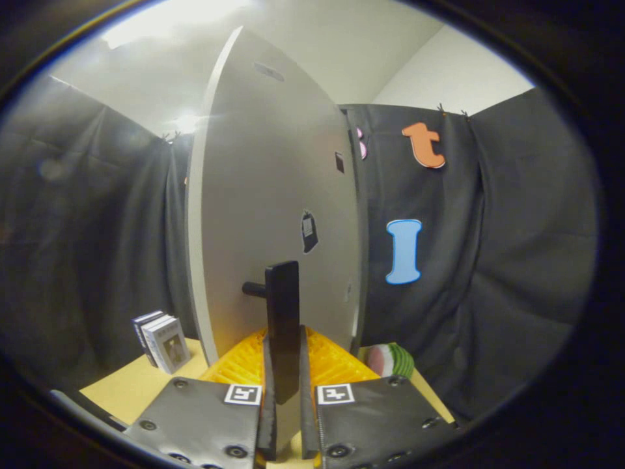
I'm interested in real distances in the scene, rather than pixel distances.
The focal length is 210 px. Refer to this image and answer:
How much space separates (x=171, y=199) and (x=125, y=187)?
0.239m

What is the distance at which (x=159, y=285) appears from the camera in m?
0.650

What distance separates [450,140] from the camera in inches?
22.44

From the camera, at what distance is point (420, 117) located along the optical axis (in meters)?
0.588

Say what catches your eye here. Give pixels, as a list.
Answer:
- tan tabletop (130, 387)
- yellow ribbed crate (332, 365)
- white cabinet door (273, 195)
- black bar handle (282, 293)

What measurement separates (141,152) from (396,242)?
1048 mm

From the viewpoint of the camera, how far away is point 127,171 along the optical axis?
54.7cm

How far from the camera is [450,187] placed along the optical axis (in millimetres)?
598

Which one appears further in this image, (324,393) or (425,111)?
(425,111)

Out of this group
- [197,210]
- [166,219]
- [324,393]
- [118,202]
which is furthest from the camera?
[166,219]

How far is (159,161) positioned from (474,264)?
1367 mm

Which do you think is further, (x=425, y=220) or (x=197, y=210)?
(x=425, y=220)

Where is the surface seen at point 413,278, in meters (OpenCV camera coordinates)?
(0.315, 0.151, 0.600)

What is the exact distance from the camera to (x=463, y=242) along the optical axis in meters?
0.586

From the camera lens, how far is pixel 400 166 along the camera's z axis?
59.3cm

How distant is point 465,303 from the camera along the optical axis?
58.0 cm

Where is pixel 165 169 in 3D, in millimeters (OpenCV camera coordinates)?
(-674, -361, 784)

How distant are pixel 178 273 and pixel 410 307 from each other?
0.846 metres
